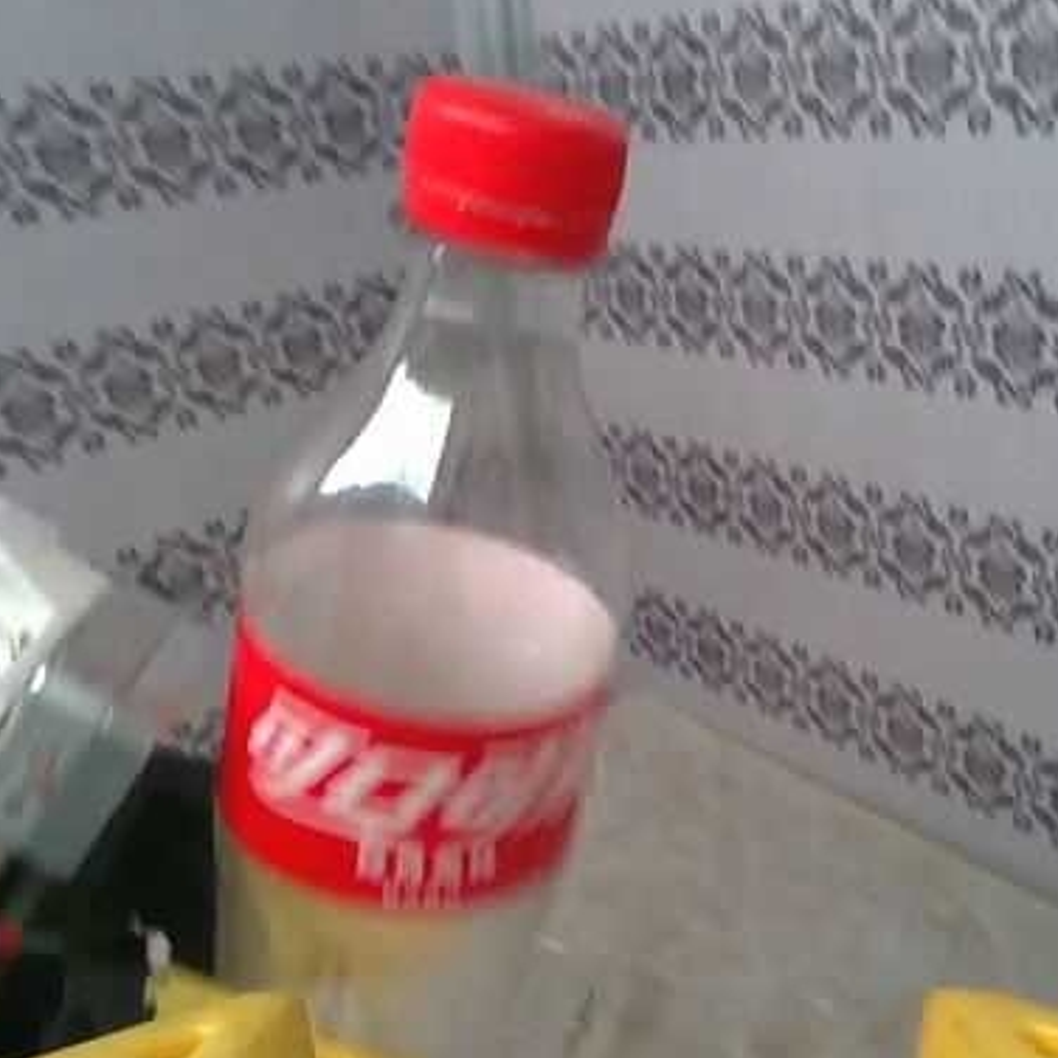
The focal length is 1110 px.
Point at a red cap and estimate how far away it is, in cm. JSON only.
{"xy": [516, 167], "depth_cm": 14.1}
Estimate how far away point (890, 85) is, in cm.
57.9
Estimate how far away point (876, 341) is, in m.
0.65
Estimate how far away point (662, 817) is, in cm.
79.4
